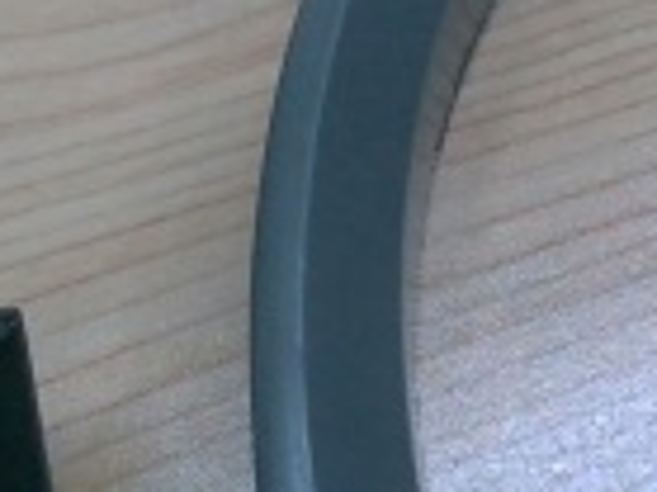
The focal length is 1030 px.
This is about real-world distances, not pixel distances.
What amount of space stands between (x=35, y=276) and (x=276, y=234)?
3.9cm

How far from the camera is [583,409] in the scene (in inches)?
3.83

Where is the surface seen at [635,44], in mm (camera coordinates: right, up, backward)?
(36, 23, -119)

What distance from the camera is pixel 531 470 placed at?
9.5 cm

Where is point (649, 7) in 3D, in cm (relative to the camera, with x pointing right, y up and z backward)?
(3.8, 2.8, -12.1)

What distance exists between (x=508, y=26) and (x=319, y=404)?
6.2 centimetres

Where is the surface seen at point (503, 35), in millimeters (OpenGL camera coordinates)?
(21, 24, -121)

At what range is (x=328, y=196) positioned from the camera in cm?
8.7

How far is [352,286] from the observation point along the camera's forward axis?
0.084m

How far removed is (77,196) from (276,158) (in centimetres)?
3.7

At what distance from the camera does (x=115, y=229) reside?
0.376ft

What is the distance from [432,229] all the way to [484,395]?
0.064 ft

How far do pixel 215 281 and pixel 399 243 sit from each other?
0.029 m

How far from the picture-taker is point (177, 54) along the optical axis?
125 mm

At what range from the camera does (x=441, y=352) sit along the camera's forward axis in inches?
4.03

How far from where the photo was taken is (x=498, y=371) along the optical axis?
101 millimetres

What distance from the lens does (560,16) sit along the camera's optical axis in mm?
122

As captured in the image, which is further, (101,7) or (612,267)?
(101,7)
